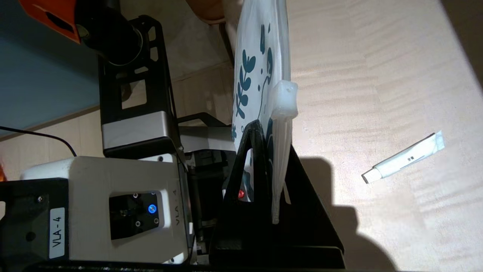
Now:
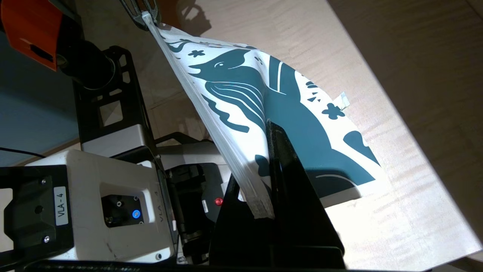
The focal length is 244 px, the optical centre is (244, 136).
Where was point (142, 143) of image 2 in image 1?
[165, 133]
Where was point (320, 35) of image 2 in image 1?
[414, 39]
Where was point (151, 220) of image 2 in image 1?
[166, 225]
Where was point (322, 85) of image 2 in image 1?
[406, 113]
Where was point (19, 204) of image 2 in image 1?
[9, 225]
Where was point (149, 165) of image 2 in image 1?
[170, 160]
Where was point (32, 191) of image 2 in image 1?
[26, 210]
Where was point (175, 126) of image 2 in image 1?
[202, 102]
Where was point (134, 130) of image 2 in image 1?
[157, 117]
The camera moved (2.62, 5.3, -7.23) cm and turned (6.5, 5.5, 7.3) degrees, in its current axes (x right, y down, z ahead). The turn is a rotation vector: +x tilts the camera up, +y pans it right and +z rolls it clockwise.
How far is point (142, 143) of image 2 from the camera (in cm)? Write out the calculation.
In image 1: (165, 133)
Lens distortion: small
Without the rotation = (165, 133) rotated by (-6.5, -5.5, -7.3) degrees = (140, 173)
Disparity in y = 173 - 143 = 30 px
Pixels from centre = 173 - 136 = 37 px
Depth = (focal length * move down - pixels from centre * move ahead) / disparity = (244 * 5.3 - 37 * (-7.23)) / 30 = (1293.2 - (-267.51)) / 30 = 1560.71 / 30 = 52.0 cm
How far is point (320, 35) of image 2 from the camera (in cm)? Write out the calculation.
In image 1: (414, 39)
Lens distortion: small
Without the rotation = (414, 39) rotated by (-6.5, -5.5, -7.3) degrees = (365, 57)
Disparity in x = 365 - 320 = 45 px
Pixels from centre = 365 - 244 = 121 px
Depth = (focal length * move right - pixels from centre * move ahead) / disparity = (244 * 2.62 - 121 * (-7.23)) / 45 = (639.28 - (-874.83)) / 45 = 1514.11 / 45 = 33.6 cm
